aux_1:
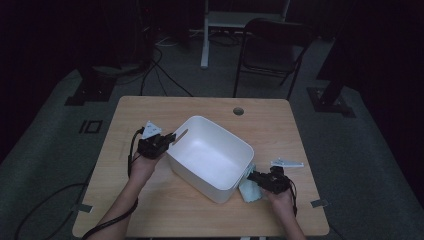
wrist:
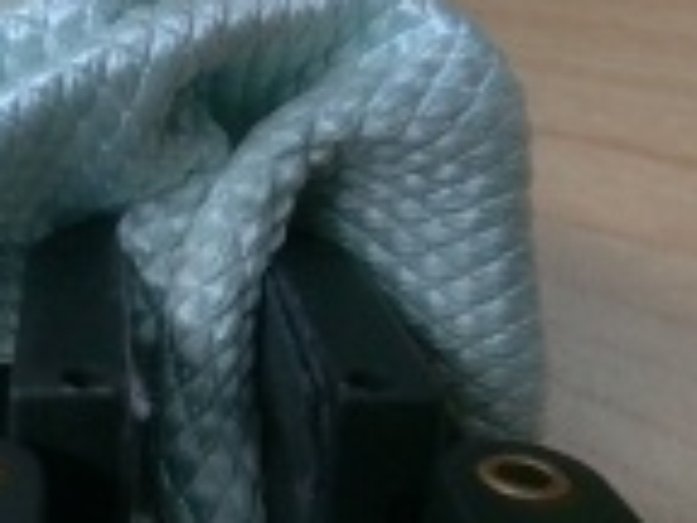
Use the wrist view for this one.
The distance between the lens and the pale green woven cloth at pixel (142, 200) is 10.0 cm.
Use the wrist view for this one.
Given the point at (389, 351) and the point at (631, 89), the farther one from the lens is the point at (631, 89).
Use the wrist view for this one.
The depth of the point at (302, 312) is 8.7 cm.
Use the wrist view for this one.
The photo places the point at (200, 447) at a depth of 8.9 cm.
